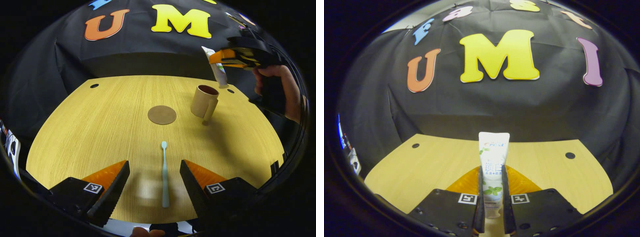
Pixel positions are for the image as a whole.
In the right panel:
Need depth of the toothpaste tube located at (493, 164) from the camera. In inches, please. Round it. 5 inches.
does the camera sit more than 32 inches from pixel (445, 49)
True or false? False.
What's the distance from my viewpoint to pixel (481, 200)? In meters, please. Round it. 0.06 meters.
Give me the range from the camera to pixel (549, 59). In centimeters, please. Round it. 31 centimeters.
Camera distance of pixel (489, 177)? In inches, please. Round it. 5 inches.
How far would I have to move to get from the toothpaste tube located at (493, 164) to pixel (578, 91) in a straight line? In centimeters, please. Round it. 49 centimeters.
